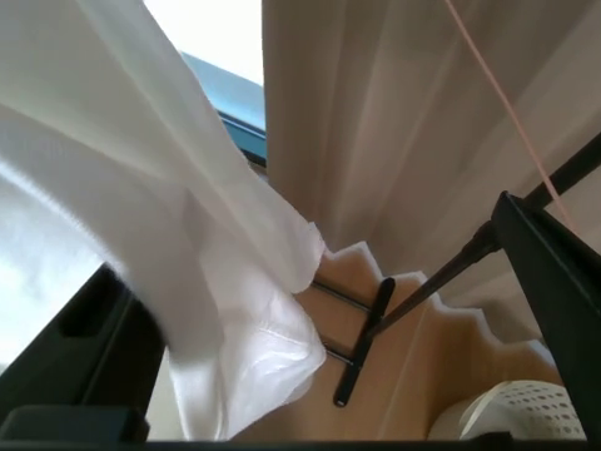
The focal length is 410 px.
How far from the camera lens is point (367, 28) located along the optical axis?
1.901 ft

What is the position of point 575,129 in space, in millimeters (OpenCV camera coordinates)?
(385, -134, 549)

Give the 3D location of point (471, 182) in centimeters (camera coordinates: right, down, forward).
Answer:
(30.4, -7.6, 71.0)

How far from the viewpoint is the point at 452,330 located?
1265 mm

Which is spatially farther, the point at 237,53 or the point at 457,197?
the point at 237,53

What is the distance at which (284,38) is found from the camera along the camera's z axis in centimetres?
67.8

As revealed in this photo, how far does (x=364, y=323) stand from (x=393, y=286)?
0.489 feet

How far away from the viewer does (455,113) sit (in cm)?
64.4

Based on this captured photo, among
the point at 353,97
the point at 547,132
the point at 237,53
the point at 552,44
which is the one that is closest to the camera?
the point at 552,44

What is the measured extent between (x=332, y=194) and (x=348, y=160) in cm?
20.0

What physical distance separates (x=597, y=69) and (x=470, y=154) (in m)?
0.233

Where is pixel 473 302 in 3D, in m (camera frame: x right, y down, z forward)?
(0.522, 0.232, 1.200)

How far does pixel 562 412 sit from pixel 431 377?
1.145 ft

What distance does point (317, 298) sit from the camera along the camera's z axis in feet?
4.241

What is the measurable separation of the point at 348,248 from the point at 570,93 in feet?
3.003

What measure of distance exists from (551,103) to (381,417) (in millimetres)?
965

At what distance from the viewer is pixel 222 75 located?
128.9 centimetres

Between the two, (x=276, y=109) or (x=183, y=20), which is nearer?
(x=276, y=109)

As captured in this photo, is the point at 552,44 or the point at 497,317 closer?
the point at 552,44

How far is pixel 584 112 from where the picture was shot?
0.516 metres

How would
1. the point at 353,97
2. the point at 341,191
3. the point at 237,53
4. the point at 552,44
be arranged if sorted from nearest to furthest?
the point at 552,44
the point at 353,97
the point at 341,191
the point at 237,53

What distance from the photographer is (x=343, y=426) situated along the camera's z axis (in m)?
1.149

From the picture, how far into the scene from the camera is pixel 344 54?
665 millimetres
